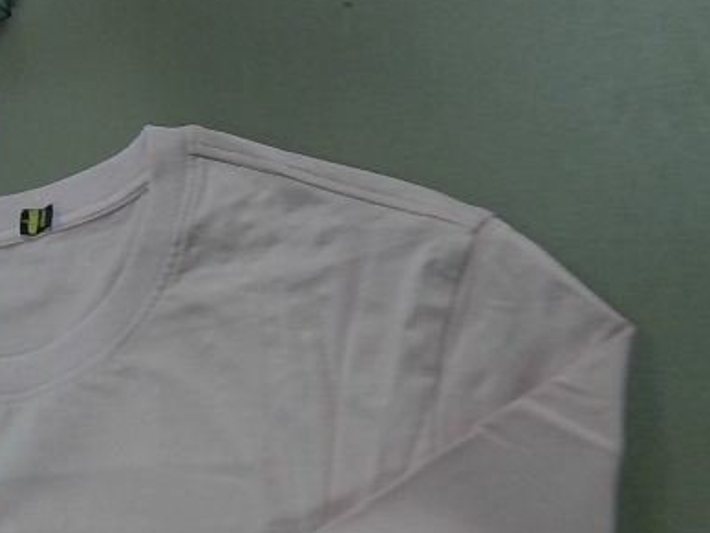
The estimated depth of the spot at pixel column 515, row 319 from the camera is 0.299 m.
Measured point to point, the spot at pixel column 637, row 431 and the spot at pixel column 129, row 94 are 0.252 m apart.
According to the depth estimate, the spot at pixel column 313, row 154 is 0.341 m from the camera.
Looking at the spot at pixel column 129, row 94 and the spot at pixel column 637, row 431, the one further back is the spot at pixel column 129, row 94.
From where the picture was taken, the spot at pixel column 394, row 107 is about 0.335 m away.
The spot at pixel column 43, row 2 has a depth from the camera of 0.400 m.
